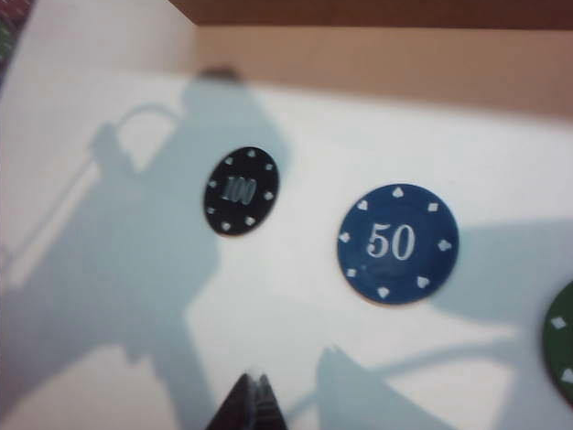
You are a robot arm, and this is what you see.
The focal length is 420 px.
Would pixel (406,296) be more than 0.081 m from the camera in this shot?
yep
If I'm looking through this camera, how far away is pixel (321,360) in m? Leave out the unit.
0.137
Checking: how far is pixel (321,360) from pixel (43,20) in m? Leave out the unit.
0.373
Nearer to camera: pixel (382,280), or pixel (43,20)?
pixel (382,280)
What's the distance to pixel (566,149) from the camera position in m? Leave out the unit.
0.114
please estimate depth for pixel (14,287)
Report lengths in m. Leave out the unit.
0.259
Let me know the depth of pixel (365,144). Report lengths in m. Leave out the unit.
0.150
